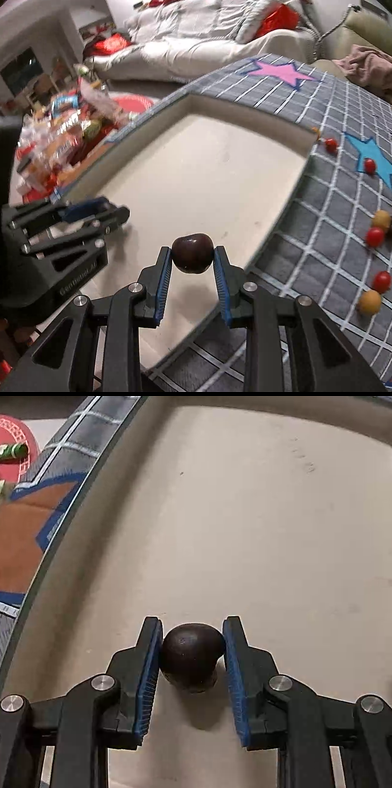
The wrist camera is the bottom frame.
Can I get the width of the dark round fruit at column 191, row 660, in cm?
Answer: 2.1
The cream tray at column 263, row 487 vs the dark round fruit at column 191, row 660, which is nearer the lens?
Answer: dark round fruit
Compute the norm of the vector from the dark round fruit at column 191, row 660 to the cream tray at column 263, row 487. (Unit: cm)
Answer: 12.0
